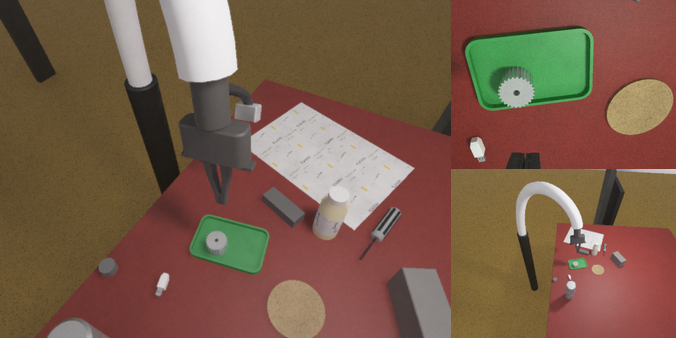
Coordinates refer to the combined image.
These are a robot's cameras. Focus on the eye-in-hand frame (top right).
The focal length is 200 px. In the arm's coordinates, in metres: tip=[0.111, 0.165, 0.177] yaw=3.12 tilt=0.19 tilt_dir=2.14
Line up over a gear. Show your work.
Gear: at (518, 83)
Spot straight below the gripper: (523, 67)
Offset right in the picture ≈ -0.006 m
Offset up in the picture ≈ -0.006 m
Picture right, in the arm's axes = (cos(yaw), sin(yaw)) = (cos(3.12), sin(3.12)) = (-1.000, 0.022)
Picture up, in the arm's axes = (-sin(yaw), cos(yaw)) = (-0.022, -1.000)
Move = offset right × picture right + offset up × picture up = -0.006 × (-1.000, 0.022) + (-0.006) × (-0.022, -1.000) = (0.006, 0.006) m
Target = tip + move = (0.111, 0.165) + (0.006, 0.006) = (0.117, 0.171) m
Distance to move = √(0.006² + 0.006²) = 0.008 m
Lined up to begin with (within 0.02 m)? 0.008 < 0.02, so yes
